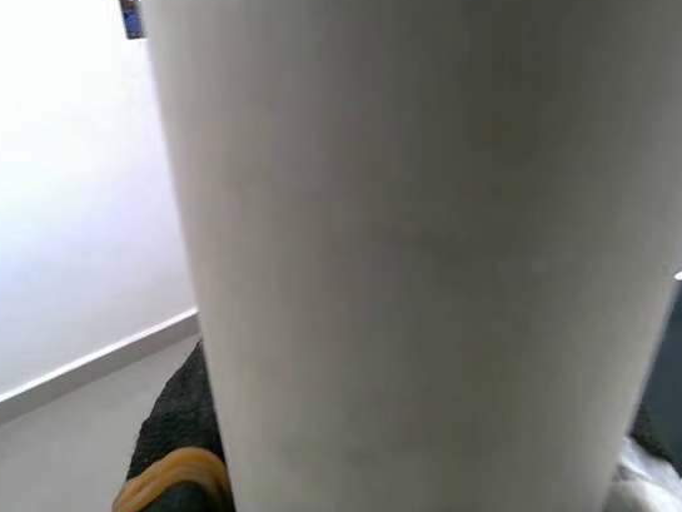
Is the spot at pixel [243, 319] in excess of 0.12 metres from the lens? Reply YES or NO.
NO
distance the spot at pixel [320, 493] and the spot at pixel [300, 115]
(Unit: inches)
1.9 inches
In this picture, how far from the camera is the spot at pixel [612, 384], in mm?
65 millimetres
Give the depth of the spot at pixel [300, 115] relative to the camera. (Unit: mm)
50 millimetres
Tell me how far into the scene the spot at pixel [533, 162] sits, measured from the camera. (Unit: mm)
50 millimetres
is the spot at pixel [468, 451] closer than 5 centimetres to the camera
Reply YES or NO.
NO
